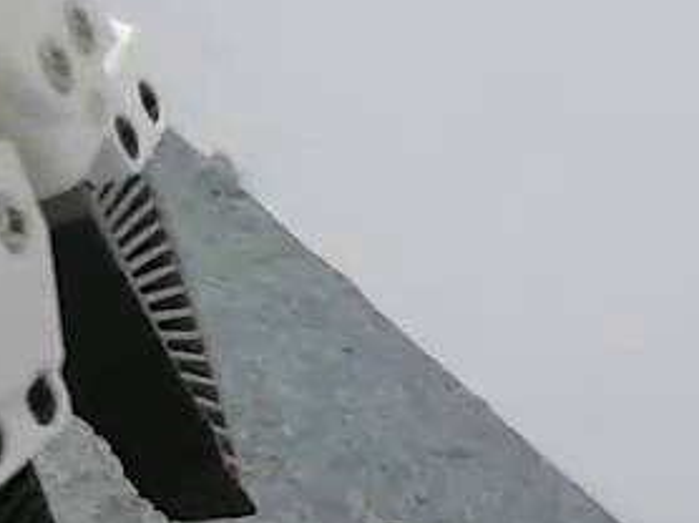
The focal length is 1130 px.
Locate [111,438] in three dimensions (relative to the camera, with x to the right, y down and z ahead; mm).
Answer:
(-41, 31, 199)

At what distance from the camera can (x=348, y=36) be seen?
0.656 m

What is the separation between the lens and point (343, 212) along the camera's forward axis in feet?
2.213

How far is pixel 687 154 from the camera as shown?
1.796ft

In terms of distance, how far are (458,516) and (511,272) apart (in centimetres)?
16.7

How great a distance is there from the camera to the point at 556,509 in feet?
1.731

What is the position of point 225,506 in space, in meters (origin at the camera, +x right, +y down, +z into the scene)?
(-0.023, 0.045, 0.207)

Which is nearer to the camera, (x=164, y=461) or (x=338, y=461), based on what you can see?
(x=164, y=461)

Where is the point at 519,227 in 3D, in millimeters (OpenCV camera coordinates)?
(91, -19, 608)

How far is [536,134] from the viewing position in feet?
1.956

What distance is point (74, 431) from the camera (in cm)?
43.3

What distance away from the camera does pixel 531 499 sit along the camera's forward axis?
0.524 metres

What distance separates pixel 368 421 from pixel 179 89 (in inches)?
11.77

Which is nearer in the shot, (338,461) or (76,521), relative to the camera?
(76,521)

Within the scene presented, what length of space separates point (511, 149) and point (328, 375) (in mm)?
163

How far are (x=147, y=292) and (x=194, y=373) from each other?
21 millimetres

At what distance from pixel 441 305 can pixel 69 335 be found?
468mm

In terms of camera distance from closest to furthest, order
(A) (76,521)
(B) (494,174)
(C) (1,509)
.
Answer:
(C) (1,509)
(A) (76,521)
(B) (494,174)

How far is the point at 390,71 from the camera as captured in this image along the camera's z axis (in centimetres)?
64.3

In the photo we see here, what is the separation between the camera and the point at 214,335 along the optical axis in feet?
1.726

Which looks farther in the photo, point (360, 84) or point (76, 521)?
point (360, 84)

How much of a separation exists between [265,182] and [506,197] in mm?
164

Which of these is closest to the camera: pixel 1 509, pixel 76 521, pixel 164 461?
pixel 1 509
